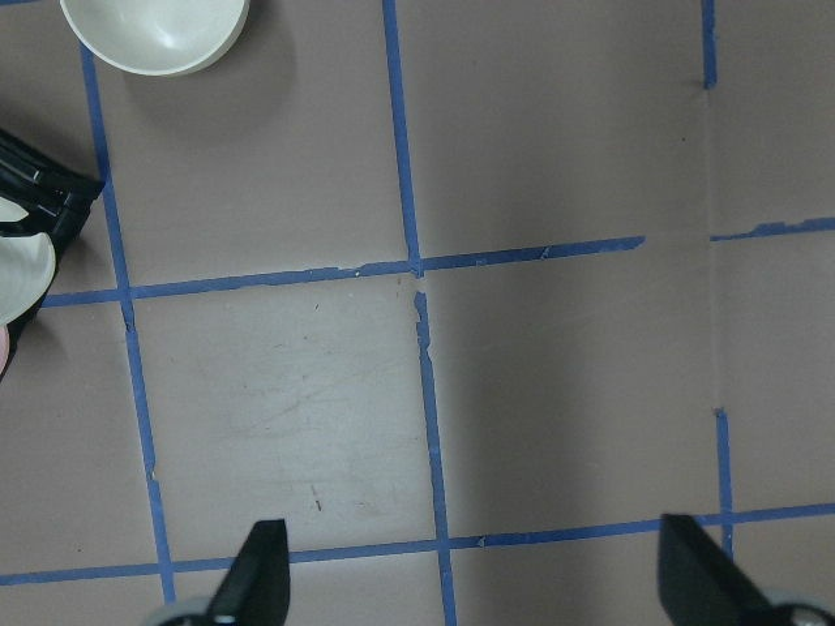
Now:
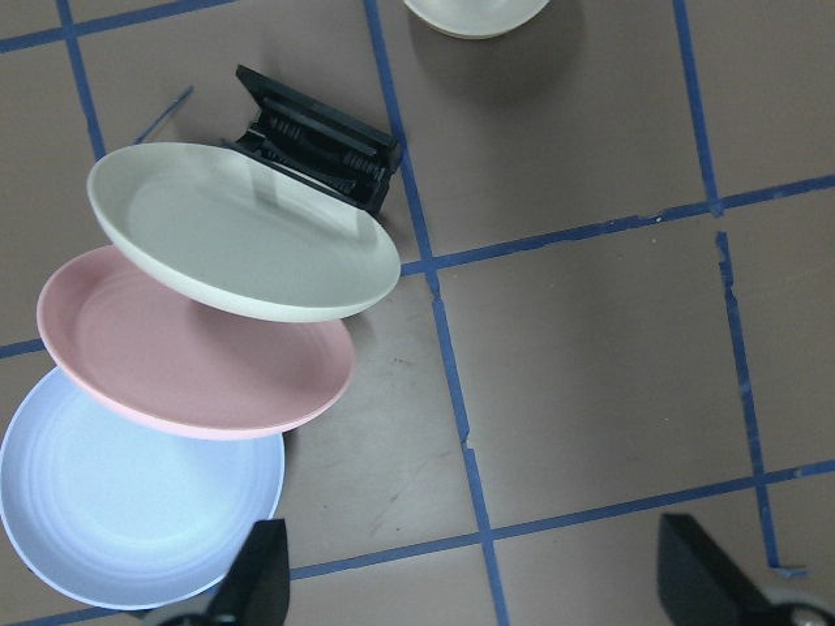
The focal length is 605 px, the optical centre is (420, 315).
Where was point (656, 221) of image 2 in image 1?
[356, 274]
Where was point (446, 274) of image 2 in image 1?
[142, 305]
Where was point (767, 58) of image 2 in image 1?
[479, 124]
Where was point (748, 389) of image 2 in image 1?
[437, 452]
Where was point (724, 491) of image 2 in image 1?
[407, 551]
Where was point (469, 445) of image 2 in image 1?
[153, 477]
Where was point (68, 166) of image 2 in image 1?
out of view
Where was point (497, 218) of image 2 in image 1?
[196, 254]
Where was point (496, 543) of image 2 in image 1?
[176, 575]
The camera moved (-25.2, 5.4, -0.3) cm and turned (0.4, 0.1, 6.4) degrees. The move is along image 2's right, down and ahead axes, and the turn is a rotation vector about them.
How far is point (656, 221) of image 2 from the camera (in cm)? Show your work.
Same point in image 1: (356, 274)
Lens distortion: small
With the camera's turn undone = (356, 274) rotated by (-0.4, -0.1, -6.4) degrees = (351, 286)
Disparity in x = 351 - 656 = -305 px
Pixels from centre = 351 - 420 = -69 px
Depth = (focal length * move right - pixels from centre * move ahead) / disparity = (605 * (-25.2) - (-69) * (-0.3)) / (-305) = (-15246 - 20.7) / (-305) = -15266.7 / (-305) = 50.1 cm
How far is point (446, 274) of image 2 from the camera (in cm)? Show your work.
Same point in image 1: (142, 305)
Lens distortion: small
With the camera's turn undone = (142, 305) rotated by (-0.4, -0.1, -6.4) degrees = (142, 340)
Disparity in x = 142 - 446 = -304 px
Pixels from centre = 142 - 420 = -278 px
Depth = (focal length * move right - pixels from centre * move ahead) / disparity = (605 * (-25.2) - (-278) * (-0.3)) / (-304) = (-15246 - 83.4) / (-304) = -15329.4 / (-304) = 50.4 cm
